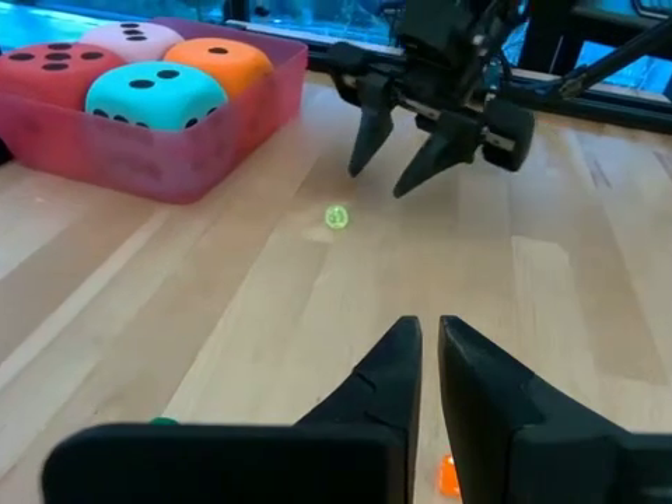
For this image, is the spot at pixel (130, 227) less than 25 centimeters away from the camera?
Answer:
No
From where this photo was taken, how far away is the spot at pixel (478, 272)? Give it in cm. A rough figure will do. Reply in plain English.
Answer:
The spot at pixel (478, 272) appears at a camera distance of 33 centimeters.
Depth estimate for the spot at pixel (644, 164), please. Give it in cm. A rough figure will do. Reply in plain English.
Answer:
Along the camera's viewing axis, the spot at pixel (644, 164) is 48 centimeters out.
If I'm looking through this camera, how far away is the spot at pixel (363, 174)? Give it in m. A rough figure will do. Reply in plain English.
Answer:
The spot at pixel (363, 174) has a depth from the camera of 0.43 meters.
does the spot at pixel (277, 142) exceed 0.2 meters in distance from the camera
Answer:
Yes
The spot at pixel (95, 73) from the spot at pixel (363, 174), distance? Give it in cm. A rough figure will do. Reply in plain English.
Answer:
Going straight from the spot at pixel (95, 73) to the spot at pixel (363, 174) covers 23 centimeters.
